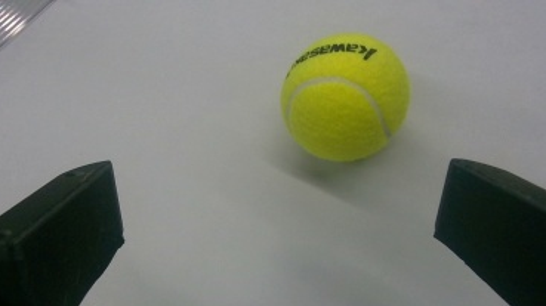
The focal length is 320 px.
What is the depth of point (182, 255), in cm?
19.0
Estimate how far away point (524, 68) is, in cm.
19.7
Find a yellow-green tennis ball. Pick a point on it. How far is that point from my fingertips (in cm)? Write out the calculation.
Where the fingertips would meet: pixel (280, 195), depth ≈ 11.2 cm
Yellow-green tennis ball: pixel (344, 99), depth ≈ 14.5 cm
Ahead = object depth - fingertip depth = 14.5 - 11.2 = 3.3 cm
Right of the fingertips ≈ 3.1 cm
Down from the fingertips ≈ -4.2 cm
Total distance = √(ahead² + right² + down²) = √(3.3² + 3.1² + (-4.2)²) = 6.2 cm
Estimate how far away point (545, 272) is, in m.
0.062
